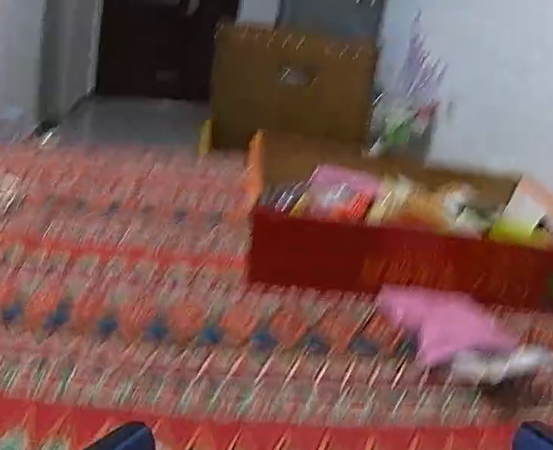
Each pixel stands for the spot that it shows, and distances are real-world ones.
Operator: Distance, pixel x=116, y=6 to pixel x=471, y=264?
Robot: About 4.70 m
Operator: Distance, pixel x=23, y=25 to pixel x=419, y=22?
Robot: About 2.12 m
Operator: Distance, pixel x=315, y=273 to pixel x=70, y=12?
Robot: About 4.03 m
